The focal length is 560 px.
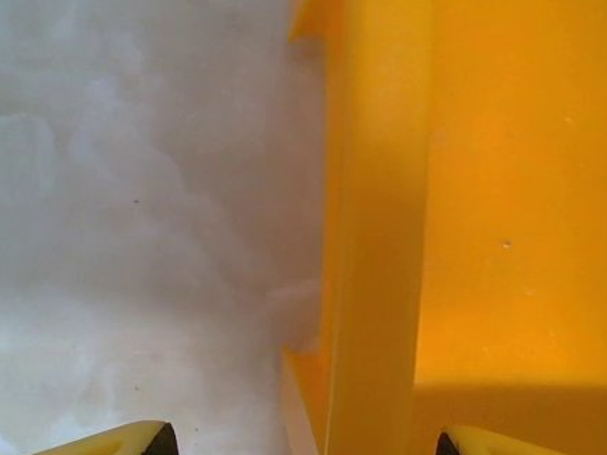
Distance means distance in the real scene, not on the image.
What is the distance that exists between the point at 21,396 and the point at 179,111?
8.1 centimetres

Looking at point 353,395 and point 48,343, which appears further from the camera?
point 48,343

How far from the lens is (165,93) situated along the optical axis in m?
0.139

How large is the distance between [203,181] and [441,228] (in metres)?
0.063

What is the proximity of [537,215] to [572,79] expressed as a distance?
38 mm

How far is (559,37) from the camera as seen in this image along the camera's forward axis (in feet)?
0.496

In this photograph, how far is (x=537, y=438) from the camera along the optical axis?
15.0cm

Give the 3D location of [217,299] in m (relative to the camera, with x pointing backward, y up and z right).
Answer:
(-0.140, -0.018, -0.022)

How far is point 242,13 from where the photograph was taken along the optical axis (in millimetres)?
142

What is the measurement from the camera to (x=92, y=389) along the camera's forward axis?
5.35 inches

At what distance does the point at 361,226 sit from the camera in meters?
0.072

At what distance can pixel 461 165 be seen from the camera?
148 mm

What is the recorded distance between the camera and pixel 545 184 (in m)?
0.151

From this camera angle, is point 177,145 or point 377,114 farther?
point 177,145

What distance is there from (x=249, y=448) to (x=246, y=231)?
0.056 metres

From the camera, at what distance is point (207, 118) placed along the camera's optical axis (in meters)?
0.141

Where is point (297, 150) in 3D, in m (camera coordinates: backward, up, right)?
(-0.144, 0.020, -0.002)

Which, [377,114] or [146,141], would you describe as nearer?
[377,114]

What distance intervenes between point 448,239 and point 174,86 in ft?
0.266

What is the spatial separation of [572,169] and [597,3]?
0.151 feet

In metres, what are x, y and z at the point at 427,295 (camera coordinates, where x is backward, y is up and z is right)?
(-0.146, -0.018, 0.033)
